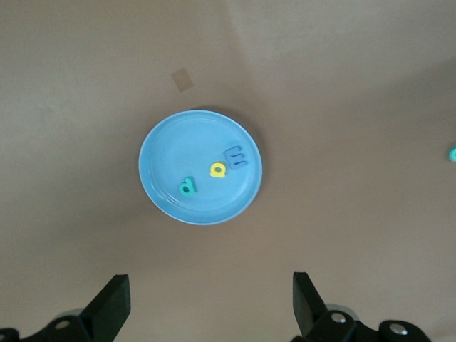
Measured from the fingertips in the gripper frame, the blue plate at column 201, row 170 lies 1.5 inches to the left, 1.6 inches up and 12.1 inches forward.
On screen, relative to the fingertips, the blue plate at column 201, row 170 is higher.
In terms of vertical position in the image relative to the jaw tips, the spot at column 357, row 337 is further down.
